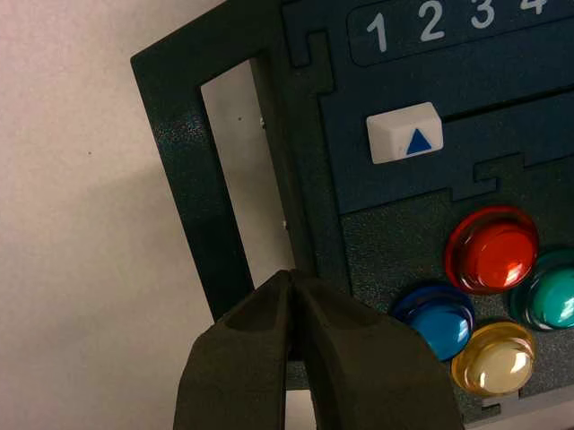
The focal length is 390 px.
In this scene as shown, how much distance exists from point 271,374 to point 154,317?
173mm

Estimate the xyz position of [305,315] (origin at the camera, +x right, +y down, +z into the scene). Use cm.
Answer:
(0.5, 2.9, 11.0)

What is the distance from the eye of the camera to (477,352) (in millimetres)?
144

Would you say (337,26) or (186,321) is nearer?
(337,26)

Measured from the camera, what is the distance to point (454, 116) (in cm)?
11.8

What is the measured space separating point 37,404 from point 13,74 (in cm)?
19.2

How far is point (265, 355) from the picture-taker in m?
0.077

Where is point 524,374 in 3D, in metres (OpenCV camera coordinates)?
(0.088, 0.060, 0.148)

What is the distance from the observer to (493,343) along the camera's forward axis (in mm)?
144

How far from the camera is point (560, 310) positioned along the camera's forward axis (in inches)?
5.42

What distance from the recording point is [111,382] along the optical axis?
0.760 feet

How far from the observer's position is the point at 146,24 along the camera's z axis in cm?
17.9

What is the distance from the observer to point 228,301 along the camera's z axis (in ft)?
0.413

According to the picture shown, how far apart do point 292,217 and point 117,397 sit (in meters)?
0.190

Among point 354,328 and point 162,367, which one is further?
point 162,367

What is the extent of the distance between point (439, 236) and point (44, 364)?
9.01 inches

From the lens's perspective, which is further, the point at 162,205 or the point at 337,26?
the point at 162,205

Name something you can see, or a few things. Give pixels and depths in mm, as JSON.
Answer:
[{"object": "coloured buttons", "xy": [492, 250], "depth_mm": 126}, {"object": "white slider", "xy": [405, 133], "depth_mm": 109}]
